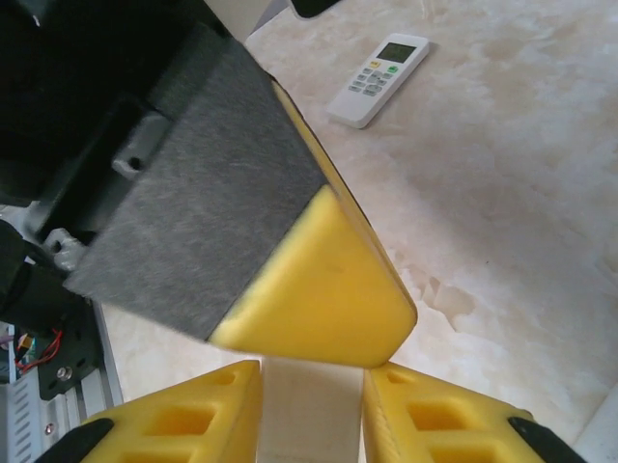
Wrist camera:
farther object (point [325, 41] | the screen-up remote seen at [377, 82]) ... point [325, 41]
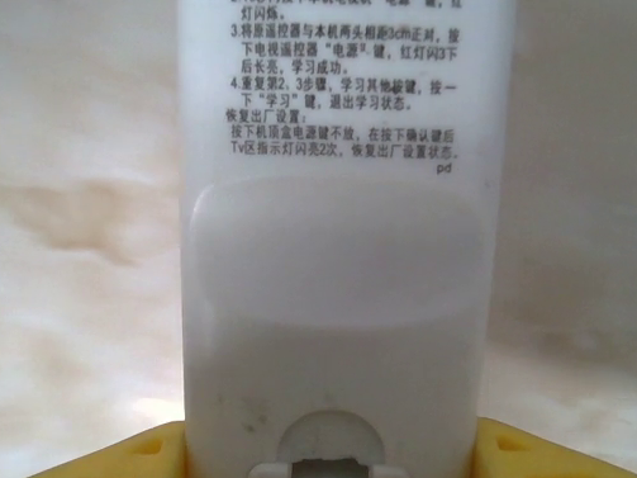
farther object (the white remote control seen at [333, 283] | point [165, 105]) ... point [165, 105]
